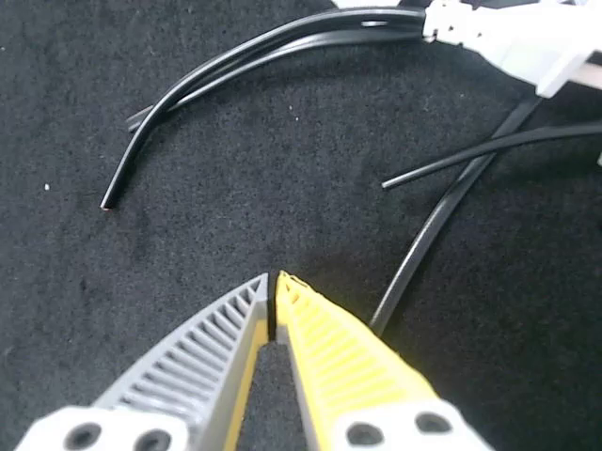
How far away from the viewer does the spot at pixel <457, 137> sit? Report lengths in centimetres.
12.8 cm.
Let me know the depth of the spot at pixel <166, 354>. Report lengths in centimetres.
9.1 cm.
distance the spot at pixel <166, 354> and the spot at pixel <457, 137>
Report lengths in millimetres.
100 mm.
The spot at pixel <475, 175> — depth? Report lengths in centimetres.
12.4 cm.
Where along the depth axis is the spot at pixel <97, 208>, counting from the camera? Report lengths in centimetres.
15.3 cm.
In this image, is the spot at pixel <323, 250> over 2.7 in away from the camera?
Yes.
